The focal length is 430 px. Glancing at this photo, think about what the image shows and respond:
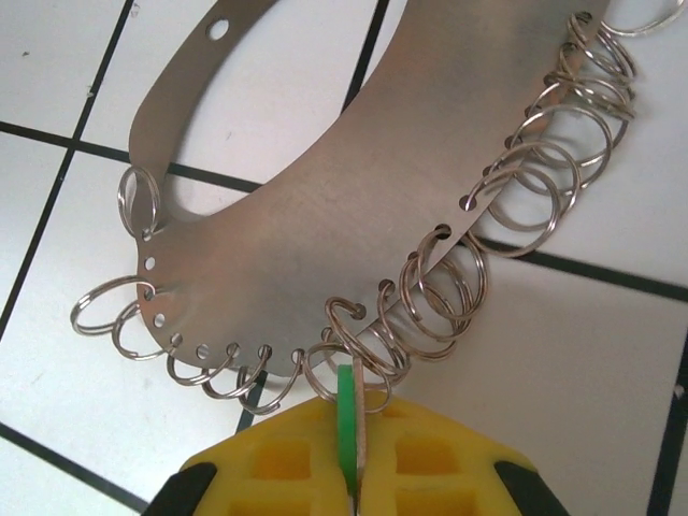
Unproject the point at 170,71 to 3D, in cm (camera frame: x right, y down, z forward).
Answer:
(-6.2, -6.8, 15.0)

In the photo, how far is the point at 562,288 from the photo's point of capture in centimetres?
10.6

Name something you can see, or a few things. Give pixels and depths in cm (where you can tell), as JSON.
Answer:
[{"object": "keys", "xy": [345, 425], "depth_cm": 6.7}, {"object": "keyring", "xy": [442, 232]}, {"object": "small rings", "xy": [353, 340]}]

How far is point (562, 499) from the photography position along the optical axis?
9.7 centimetres

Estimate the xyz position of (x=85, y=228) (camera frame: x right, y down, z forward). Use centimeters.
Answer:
(-9.0, -1.2, 14.7)

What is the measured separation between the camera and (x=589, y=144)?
110 millimetres

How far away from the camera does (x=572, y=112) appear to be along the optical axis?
113mm

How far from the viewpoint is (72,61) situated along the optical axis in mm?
164

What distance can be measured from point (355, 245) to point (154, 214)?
0.070 m

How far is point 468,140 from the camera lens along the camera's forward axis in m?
0.119

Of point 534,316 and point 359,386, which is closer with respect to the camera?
point 359,386

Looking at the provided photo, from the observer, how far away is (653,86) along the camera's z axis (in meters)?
0.109

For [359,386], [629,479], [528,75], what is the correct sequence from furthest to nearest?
[528,75], [629,479], [359,386]

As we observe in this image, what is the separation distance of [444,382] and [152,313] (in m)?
0.091

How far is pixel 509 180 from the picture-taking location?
0.114m

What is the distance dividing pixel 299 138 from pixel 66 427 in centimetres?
11.8

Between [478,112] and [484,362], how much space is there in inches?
2.71

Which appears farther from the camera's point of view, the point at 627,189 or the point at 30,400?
the point at 30,400
